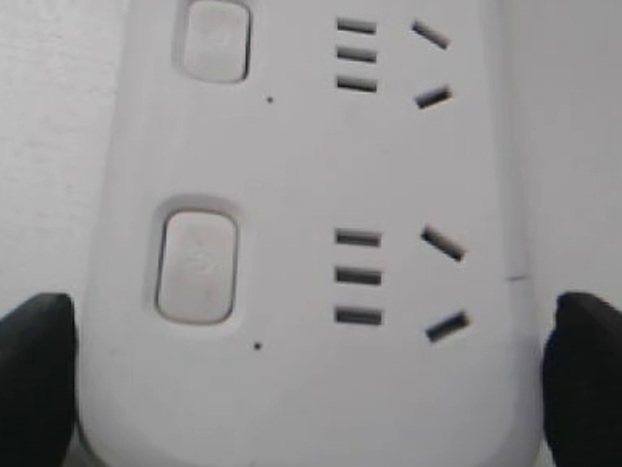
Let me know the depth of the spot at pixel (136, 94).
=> Looks like 12.7 centimetres.
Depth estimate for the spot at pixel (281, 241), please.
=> Estimated at 12.1 centimetres.
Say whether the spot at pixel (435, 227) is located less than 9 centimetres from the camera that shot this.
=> no
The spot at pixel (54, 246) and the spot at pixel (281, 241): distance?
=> Around 5.1 centimetres, point to point.
